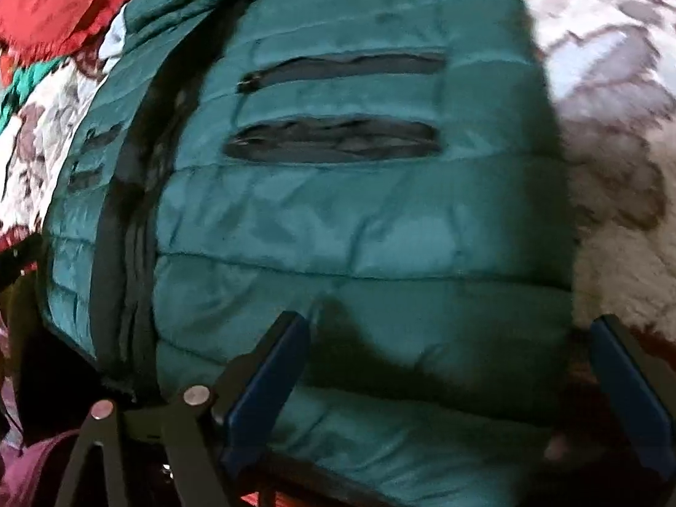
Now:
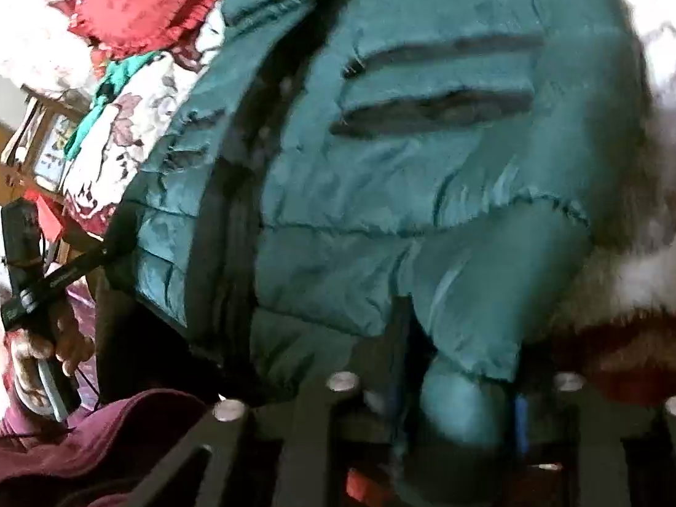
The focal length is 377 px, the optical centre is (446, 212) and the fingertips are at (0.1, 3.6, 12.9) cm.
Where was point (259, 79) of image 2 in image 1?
[154, 92]
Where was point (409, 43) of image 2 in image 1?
[307, 57]
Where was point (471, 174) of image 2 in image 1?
[375, 210]
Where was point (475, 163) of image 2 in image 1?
[378, 197]
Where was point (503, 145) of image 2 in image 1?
[407, 178]
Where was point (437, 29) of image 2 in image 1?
[337, 43]
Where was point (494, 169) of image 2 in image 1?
[400, 205]
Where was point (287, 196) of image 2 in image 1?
[183, 222]
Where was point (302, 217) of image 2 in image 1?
[199, 246]
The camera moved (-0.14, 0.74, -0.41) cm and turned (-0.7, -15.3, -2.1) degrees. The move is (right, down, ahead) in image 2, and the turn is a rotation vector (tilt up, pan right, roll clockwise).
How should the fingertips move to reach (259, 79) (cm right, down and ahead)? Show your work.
Same point in image 1: (154, 92)
Lens distortion: too large to triangulate
Depth by eye ≈ 25.6 cm
Right of the camera ≈ -14.6 cm
Down from the camera ≈ -10.4 cm
From the fingertips = (right, down, depth) - fingertips = (-14.6, -10.4, 25.6) - (0.1, 3.6, 12.9) = (-14.7, -14.0, 12.7) cm
Would the fingertips close on that exact spot? no
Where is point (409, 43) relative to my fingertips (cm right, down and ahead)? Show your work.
Same point in image 1: (307, 57)
Lens distortion: too large to triangulate
Depth by eye ≈ 19.6 cm
Right of the camera ≈ -2.1 cm
Down from the camera ≈ -9.5 cm
From the fingertips = (right, down, depth) - fingertips = (-2.1, -9.5, 19.6) - (0.1, 3.6, 12.9) = (-2.2, -13.1, 6.7) cm
Would the fingertips close on that exact spot? no
